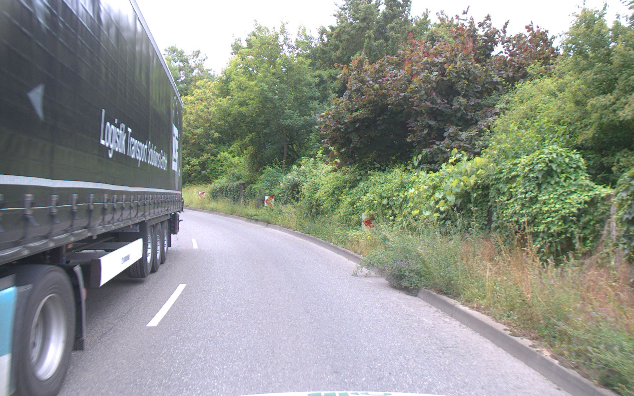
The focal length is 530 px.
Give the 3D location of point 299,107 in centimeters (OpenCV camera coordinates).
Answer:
(-137, -505, 3213)

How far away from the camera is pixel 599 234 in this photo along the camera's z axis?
673cm

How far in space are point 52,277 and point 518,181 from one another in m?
6.65

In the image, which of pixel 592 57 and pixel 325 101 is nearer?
pixel 592 57

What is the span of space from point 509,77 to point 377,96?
3.53 meters

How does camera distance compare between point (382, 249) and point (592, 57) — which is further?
point (382, 249)

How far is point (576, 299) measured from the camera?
16.5 ft

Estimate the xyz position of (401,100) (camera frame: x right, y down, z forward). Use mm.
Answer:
(2046, -2329, 13858)

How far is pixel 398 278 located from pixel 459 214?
1.90 meters

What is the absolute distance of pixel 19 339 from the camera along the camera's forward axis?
10.9 ft

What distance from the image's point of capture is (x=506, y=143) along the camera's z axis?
10.1 metres

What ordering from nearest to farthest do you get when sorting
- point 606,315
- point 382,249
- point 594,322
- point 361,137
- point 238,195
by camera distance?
1. point 594,322
2. point 606,315
3. point 382,249
4. point 361,137
5. point 238,195

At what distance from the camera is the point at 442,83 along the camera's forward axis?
521 inches

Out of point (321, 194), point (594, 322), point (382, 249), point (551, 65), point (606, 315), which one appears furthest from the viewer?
point (321, 194)

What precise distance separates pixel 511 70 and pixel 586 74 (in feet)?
19.4

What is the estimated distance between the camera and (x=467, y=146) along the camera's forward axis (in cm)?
1165

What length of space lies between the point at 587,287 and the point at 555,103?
18.4 feet

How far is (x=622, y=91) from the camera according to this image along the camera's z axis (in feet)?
24.3

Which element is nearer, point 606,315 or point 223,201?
point 606,315

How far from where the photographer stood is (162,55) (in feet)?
31.2

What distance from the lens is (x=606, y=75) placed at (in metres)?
7.68

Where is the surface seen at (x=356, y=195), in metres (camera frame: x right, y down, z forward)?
(1.03, 0.02, 15.87)

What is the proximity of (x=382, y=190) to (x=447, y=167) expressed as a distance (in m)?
2.77
